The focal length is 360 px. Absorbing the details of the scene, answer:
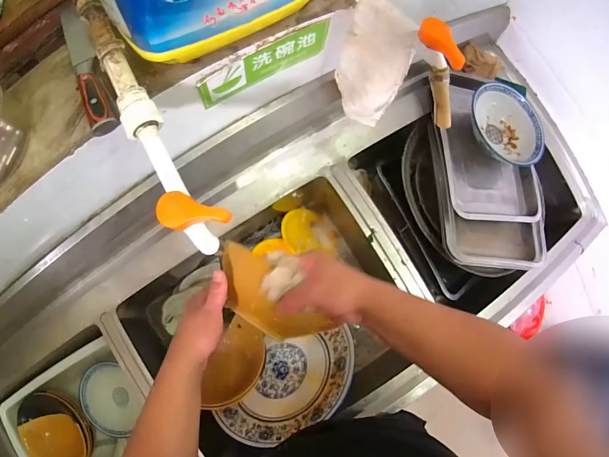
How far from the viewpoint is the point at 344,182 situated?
0.711 metres

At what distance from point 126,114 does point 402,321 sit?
36.8 centimetres

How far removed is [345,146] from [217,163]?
28.2 cm

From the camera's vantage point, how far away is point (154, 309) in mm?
796

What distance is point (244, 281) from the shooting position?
463 millimetres

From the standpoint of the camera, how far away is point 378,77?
17.69 inches

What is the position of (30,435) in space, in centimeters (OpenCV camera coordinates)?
(-67.6, 50.0, 59.6)

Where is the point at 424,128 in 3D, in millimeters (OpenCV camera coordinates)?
(270, -227, 763)

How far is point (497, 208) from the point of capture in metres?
0.710

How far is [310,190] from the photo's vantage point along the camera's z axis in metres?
0.861

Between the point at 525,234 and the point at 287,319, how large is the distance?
23.26 inches

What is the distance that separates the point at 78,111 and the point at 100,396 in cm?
68.1

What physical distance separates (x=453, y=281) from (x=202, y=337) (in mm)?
578

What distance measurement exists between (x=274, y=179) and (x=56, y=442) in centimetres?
81.5

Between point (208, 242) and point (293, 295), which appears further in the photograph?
point (293, 295)

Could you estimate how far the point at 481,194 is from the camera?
2.347 feet

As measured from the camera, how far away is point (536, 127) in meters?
0.683

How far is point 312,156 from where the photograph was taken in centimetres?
70.9

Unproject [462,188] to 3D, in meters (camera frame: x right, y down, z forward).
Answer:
(0.333, -0.089, 0.709)
